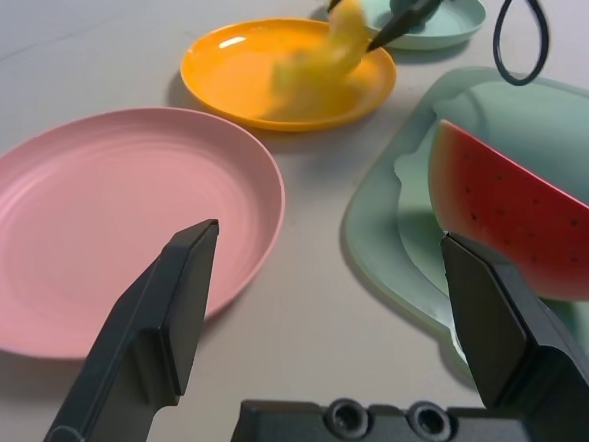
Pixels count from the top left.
Checking pixel [70, 95] against pixel [253, 188], the farther from the camera turns out to be pixel [70, 95].
The depth of pixel [148, 138] is 0.30 metres.
The image puts pixel [239, 269] at a depth of 0.23 metres.
As far as I can tell, pixel [276, 312] is 0.22 metres from the camera.
The estimated depth of pixel [562, 312] from the camera is 0.21 metres.
